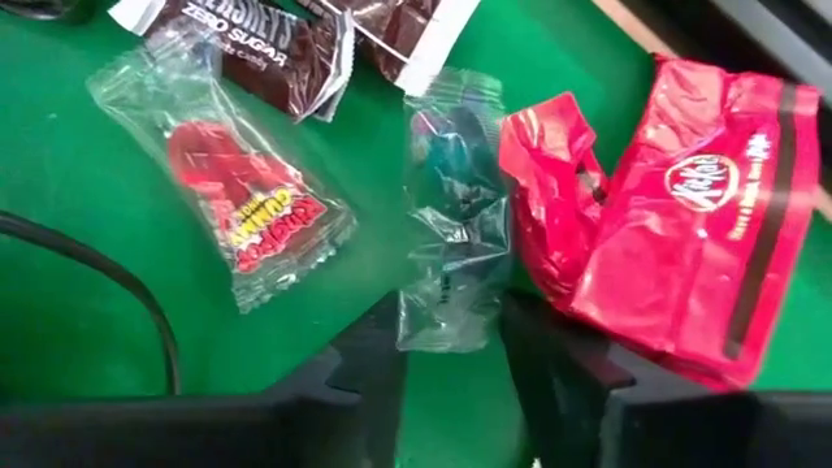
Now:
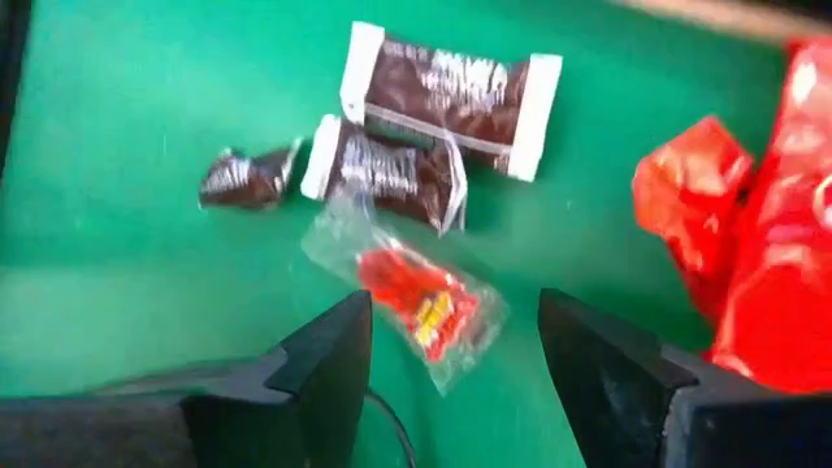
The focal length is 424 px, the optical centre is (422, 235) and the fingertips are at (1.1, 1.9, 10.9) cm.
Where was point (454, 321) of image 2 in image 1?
[285, 228]
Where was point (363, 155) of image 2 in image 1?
[222, 0]
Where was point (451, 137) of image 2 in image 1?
[348, 14]
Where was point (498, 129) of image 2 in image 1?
[402, 31]
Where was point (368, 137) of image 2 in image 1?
out of view
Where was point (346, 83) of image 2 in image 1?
out of view
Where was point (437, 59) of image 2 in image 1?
out of view
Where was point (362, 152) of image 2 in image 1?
out of view
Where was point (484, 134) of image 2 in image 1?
[385, 28]
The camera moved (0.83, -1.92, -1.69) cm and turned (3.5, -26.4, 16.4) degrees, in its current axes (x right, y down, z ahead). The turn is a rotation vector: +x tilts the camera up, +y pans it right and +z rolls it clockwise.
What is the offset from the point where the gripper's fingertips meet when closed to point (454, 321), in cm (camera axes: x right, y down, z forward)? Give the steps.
Match in image 1: (285, 228)
Lens distortion: small
Without the rotation = (285, 228) rotated by (-3.5, 26.4, -16.4) degrees = (490, 264)
Shift in y = 264 − 321 = -57 px
Pixels from centre = 264 − 235 = 29 px
Depth = (focal length × move down − pixels from centre × move ahead) / shift = (424 × (-1.92) − 29 × (-1.69)) / (-57) = (-814.08 − (-49.01)) / (-57) = -765.07 / (-57) = 13.4 cm
Right of the camera = (x − centre x) × depth / focal length = (454 − 422) × 13.4 / 424 = 1.0 cm
Down from the camera = (y − centre y) × depth / focal length = (321 − 235) × 13.4 / 424 = 2.7 cm
Offset = (right, down, depth) − fingertips = (1.0, 2.7, 13.4) − (1.1, 1.9, 10.9) = (-0.1, 0.8, 2.5) cm
Is that point where the fingertips would close? no
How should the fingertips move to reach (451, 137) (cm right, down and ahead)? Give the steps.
Match in image 1: (348, 14)
Lens distortion: small
Without the rotation = (348, 14) rotated by (-3.5, 26.4, -16.4) degrees = (489, 48)
Shift in y = 48 − 137 = -89 px
Pixels from centre = 48 − 235 = -187 px
Depth = (focal length × move down − pixels from centre × move ahead) / shift = (424 × (-1.92) − (-187) × (-1.69)) / (-89) = (-814.08 − 316.03) / (-89) = -1130.11 / (-89) = 12.7 cm
Right of the camera = (x − centre x) × depth / focal length = (451 − 422) × 12.7 / 424 = 0.9 cm
Down from the camera = (y − centre y) × depth / focal length = (137 − 235) × 12.7 / 424 = -2.9 cm
Offset = (right, down, depth) − fingertips = (0.9, -2.9, 12.7) − (1.1, 1.9, 10.9) = (-0.2, -4.8, 1.8) cm
Is that point where the fingertips would close? no
